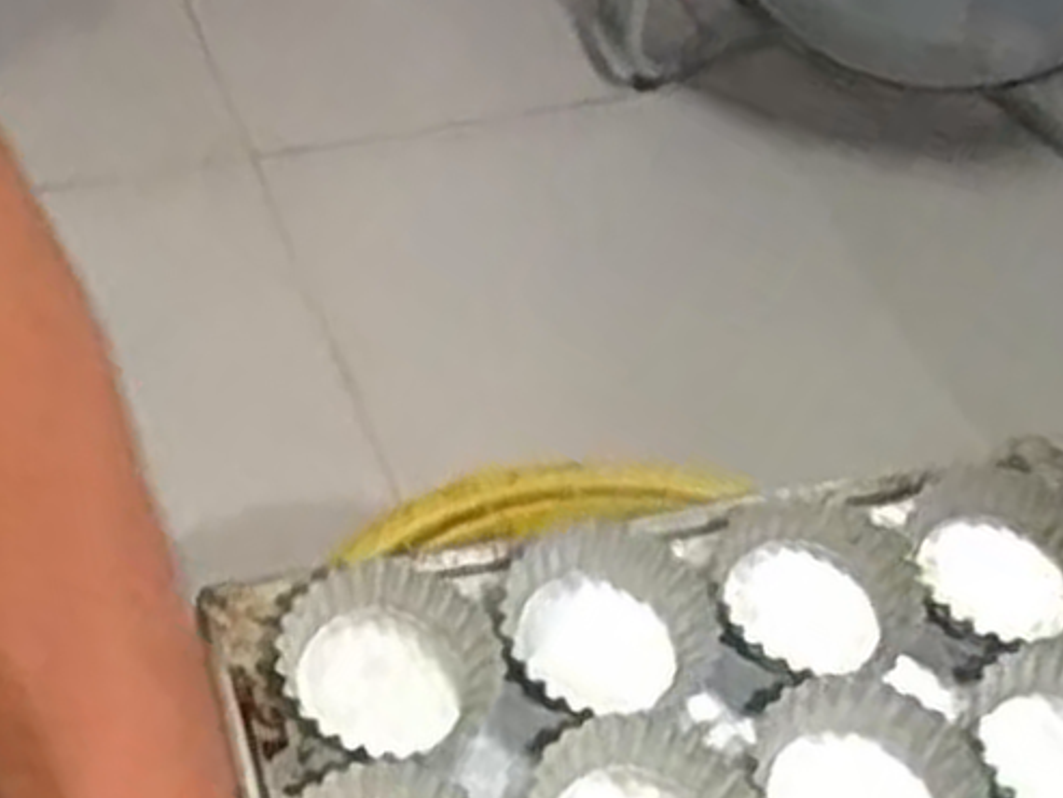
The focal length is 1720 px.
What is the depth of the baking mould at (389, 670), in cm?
81.2
